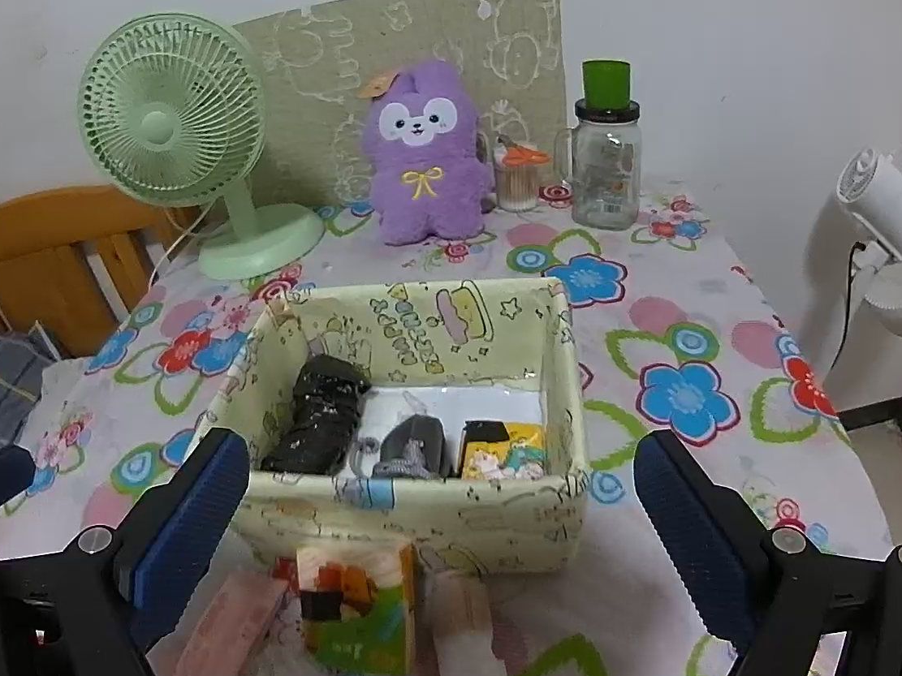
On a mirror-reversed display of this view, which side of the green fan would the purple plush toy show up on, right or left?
left
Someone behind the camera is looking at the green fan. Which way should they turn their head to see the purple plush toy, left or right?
right
